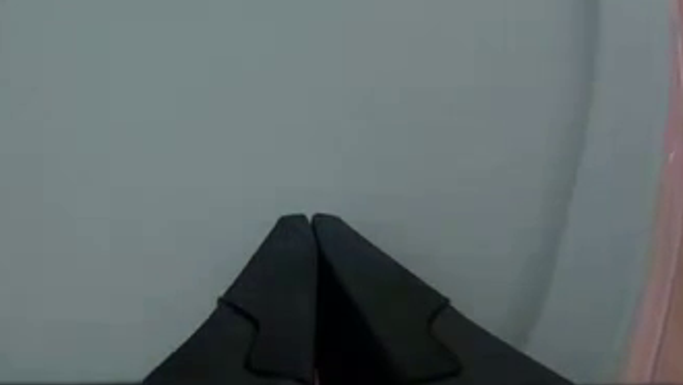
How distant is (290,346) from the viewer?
0.215 feet

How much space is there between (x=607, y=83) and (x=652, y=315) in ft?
0.186

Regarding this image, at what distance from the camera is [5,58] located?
22.9 cm

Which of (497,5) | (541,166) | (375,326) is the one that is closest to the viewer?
(375,326)

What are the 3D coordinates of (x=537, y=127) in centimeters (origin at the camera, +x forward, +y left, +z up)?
(17.3, -4.7, 1.7)

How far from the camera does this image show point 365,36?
0.194m

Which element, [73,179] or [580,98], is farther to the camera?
[73,179]

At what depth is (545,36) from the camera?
0.184m

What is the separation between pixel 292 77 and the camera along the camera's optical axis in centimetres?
19.3

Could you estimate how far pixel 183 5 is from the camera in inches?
8.53

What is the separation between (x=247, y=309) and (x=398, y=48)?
0.132 metres

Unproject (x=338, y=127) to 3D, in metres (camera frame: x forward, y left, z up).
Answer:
(0.182, 0.001, 0.018)

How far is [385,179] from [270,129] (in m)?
0.037

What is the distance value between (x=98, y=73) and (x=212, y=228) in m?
0.077

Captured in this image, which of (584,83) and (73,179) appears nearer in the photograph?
(584,83)

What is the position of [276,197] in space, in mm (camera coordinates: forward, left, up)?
(179, 18, -1)

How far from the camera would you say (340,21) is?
199 millimetres

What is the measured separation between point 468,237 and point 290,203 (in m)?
0.046

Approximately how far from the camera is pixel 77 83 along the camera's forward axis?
8.49 inches

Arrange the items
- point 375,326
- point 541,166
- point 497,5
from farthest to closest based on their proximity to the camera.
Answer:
point 497,5
point 541,166
point 375,326

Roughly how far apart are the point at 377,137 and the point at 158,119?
2.69 inches

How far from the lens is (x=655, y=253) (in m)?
0.169

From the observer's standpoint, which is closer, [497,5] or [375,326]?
[375,326]
